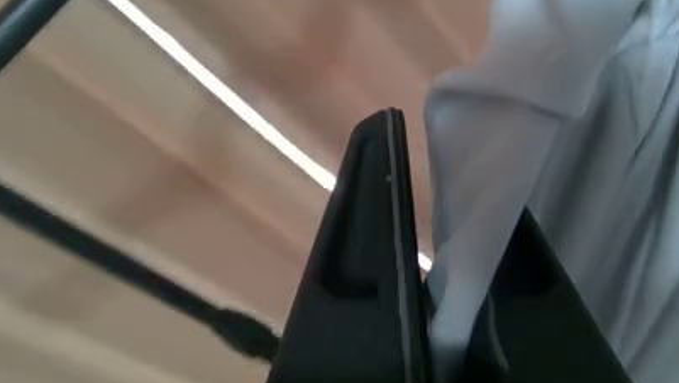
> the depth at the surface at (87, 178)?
61.0 cm
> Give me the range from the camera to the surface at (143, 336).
75.6 cm
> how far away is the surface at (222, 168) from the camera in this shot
64.6 cm
